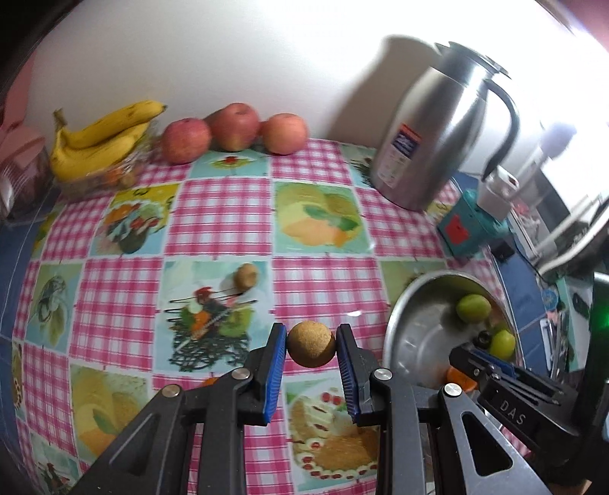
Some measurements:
Prompt: In this picture, how far from the camera is the spot at (165, 264)?
1) 22.7 centimeters 2) 95.7 centimeters 3) 46.6 centimeters
Response: 1

Prompt: From where the camera is, is the spot at (317, 101) the more distant one compared to the spot at (388, 272)?
1) Yes 2) No
Response: 1

Prompt: What's the camera's distance to the spot at (346, 275)?
1) 26.6 centimeters 2) 13.0 centimeters 3) 6.3 centimeters
Response: 1

Prompt: Let me know whether the spot at (302, 249) is farther from the camera than 10 centimeters.
1) No 2) Yes
Response: 2

Prompt: What's the range from the camera to the spot at (337, 96)?
1) 32.5 centimeters 2) 60.9 centimeters
Response: 1

Prompt: Between the spot at (317, 101) and the spot at (302, 249), how far is it?
1) 27.5 centimeters 2) 54.3 centimeters 3) 13.9 centimeters 4) 7.0 centimeters
Response: 1

Prompt: Along the viewing direction, how far away is the spot at (429, 232)?
1) 33.2 centimeters 2) 18.7 centimeters
Response: 1

